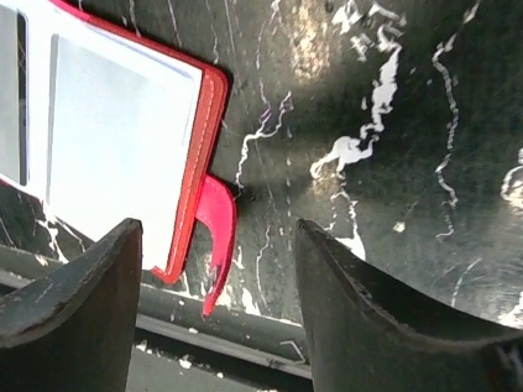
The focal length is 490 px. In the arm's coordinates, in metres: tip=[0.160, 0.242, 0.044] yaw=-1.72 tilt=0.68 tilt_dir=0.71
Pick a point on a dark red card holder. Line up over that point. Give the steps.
Dark red card holder: pixel (205, 202)
Spot straight below the gripper: (269, 189)
Error right in the image ≈ -0.026 m
Error up in the image ≈ -0.011 m
Image right, in the arm's axes = (cos(yaw), sin(yaw)) = (cos(-1.72), sin(-1.72)) = (-0.149, -0.989)
Image up, in the arm's axes = (-sin(yaw), cos(yaw)) = (0.989, -0.149)
Move = error right * image right + error up * image up = -0.026 * (-0.149, -0.989) + (-0.011) * (0.989, -0.149) = (-0.007, 0.027) m
New position = tip + move = (0.160, 0.242) + (-0.007, 0.027) = (0.153, 0.269) m
Distance to move = sqrt((-0.007)^2 + 0.027^2) = 0.028 m
Lined up already (within 0.02 m)? 0.028 >= 0.02, so no
